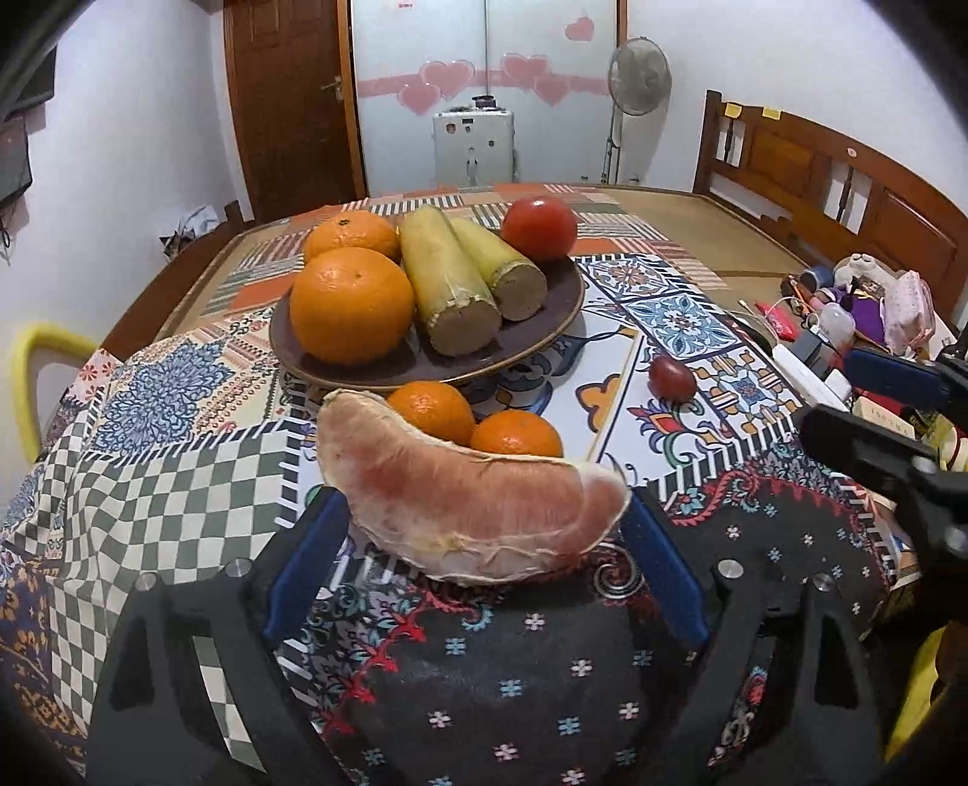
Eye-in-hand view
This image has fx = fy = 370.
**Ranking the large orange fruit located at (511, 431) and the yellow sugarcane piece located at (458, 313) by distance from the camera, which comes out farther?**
yellow sugarcane piece

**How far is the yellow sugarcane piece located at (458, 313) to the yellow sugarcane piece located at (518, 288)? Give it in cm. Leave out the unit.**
4.6

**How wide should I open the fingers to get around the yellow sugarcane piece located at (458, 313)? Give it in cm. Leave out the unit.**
3.3

